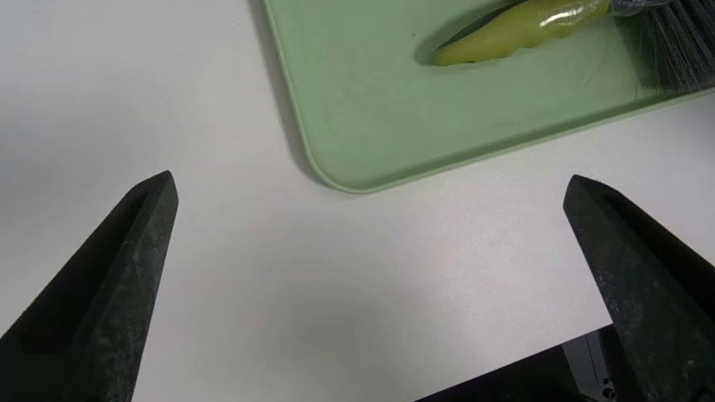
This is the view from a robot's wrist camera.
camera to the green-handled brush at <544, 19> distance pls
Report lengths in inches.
12.6
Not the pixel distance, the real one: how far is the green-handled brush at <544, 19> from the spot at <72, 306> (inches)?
12.4
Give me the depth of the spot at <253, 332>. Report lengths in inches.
12.4
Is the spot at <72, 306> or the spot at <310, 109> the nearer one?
spot at <72, 306>
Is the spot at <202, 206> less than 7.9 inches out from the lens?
no
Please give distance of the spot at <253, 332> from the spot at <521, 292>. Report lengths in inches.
7.1
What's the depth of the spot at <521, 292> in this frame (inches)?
14.1
